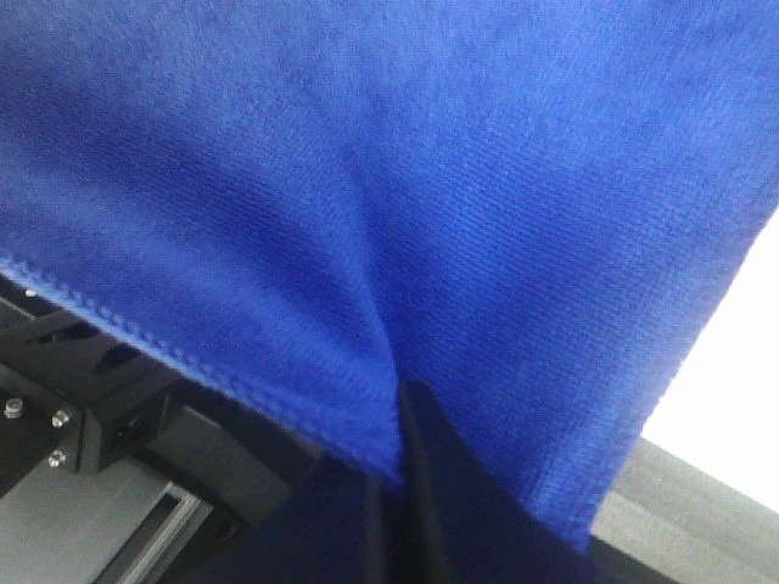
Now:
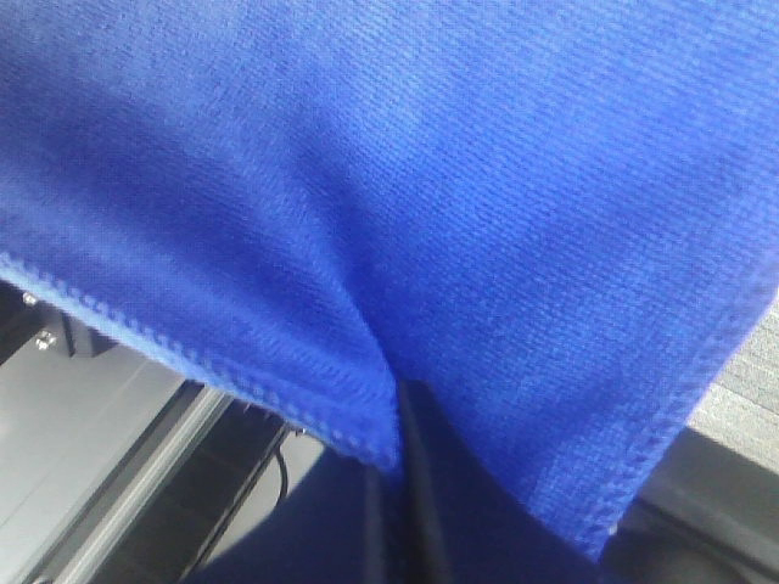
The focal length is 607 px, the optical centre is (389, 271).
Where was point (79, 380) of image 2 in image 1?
[67, 497]
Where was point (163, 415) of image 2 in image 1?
[140, 531]
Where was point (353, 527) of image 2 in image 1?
on the gripper
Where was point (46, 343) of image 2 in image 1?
[58, 461]
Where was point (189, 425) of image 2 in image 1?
[163, 541]
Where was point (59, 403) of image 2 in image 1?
[47, 519]
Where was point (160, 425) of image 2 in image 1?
[136, 541]
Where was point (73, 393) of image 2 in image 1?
[61, 509]
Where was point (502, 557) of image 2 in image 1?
on the gripper
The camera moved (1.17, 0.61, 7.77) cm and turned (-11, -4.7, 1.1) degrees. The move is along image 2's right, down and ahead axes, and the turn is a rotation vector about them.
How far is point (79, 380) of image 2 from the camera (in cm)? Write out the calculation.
Match in image 1: (67, 497)
Lens distortion: small
With the camera's turn undone = (67, 497) rotated by (11, 4.7, -1.1) degrees = (145, 371)
Parallax in x = 145 - 79 = 66 px
Pixels from centre = 145 - 389 = -244 px
Depth = (focal length × move right - pixels from centre × move ahead) / parallax = (607 × 1.17 - (-244) × 7.77) / 66 = (710.19 - (-1895.88)) / 66 = 2606.07 / 66 = 39.5 cm
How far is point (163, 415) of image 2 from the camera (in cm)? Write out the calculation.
Match in image 1: (140, 531)
Lens distortion: small
With the camera's turn undone = (140, 531) rotated by (11, 4.7, -1.1) degrees = (213, 401)
Parallax in x = 213 - 163 = 50 px
Pixels from centre = 213 - 389 = -176 px
Depth = (focal length × move right - pixels from centre × move ahead) / parallax = (607 × 1.17 - (-176) × 7.77) / 50 = (710.19 - (-1367.52)) / 50 = 2077.71 / 50 = 41.6 cm
